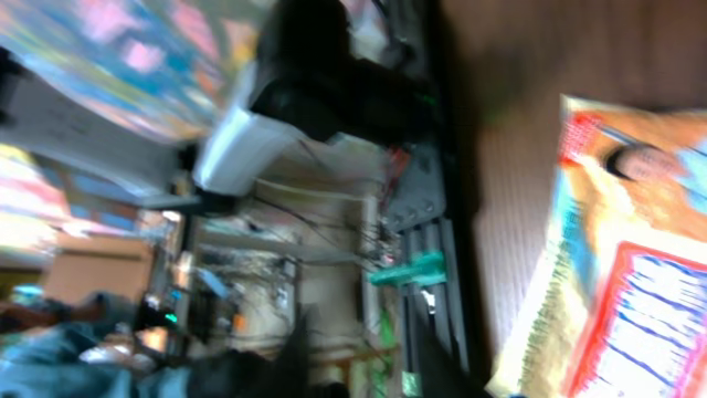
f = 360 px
**Does the packet at 608,341 appear on the left or right relative to the tool tip?**
Right.

**Would the gripper still be short of the packet at 608,341 after advancing 10 cm in the direction it points?**
No.

